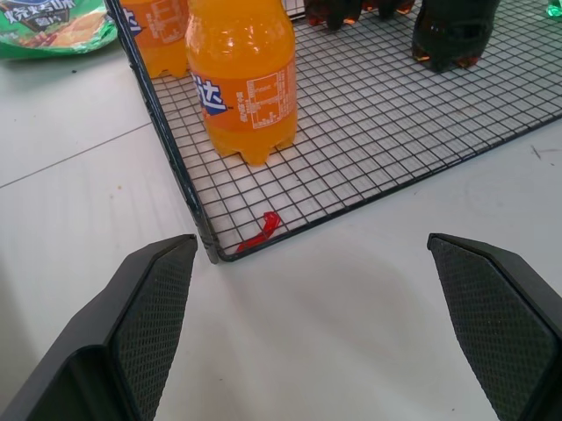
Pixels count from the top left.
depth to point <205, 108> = 20.5 cm
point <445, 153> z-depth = 22.5 cm
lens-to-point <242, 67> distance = 17.9 cm
